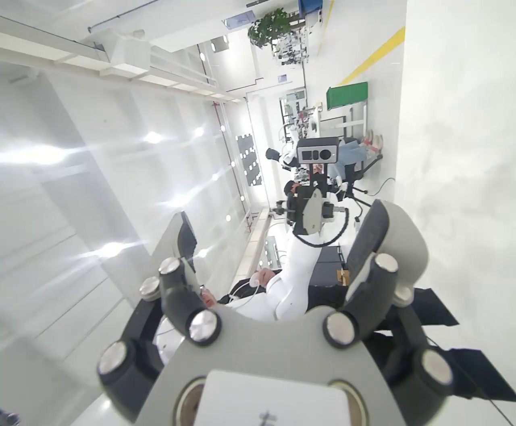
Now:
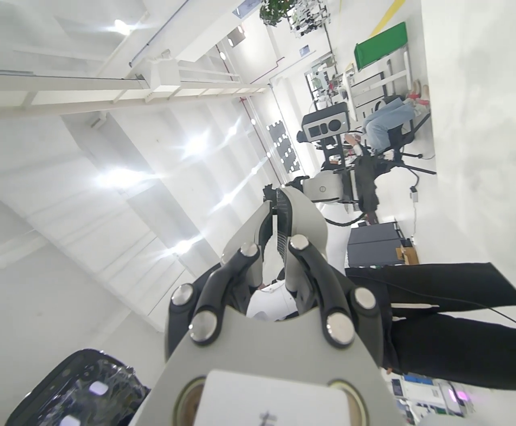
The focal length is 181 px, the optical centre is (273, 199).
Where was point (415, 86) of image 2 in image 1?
[369, 134]
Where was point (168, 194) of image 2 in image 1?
[104, 184]
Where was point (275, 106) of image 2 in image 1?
[247, 119]
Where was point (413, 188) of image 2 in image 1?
[357, 218]
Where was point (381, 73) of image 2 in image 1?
[344, 117]
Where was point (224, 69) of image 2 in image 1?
[202, 70]
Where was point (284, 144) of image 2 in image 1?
[249, 157]
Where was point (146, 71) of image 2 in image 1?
[109, 43]
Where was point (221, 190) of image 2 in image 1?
[175, 191]
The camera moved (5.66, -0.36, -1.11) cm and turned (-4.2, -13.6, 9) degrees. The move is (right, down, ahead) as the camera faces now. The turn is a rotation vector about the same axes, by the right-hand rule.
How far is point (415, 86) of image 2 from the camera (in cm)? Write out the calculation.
Same point in image 1: (369, 134)
Lens distortion: small
Without the rotation = (369, 134) rotated by (4.2, 13.6, -9) degrees = (422, 84)
Shift in x = 422 − 415 = 7 px, too small to triangulate
Estimated depth ≈ 179.2 cm
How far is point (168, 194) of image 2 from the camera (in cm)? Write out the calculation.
Same point in image 1: (104, 184)
Lens distortion: small
Without the rotation = (104, 184) rotated by (4.2, 13.6, -9) degrees = (169, 194)
Shift in x = 169 − 168 = 1 px, too small to triangulate
Estimated depth ≈ 471.0 cm
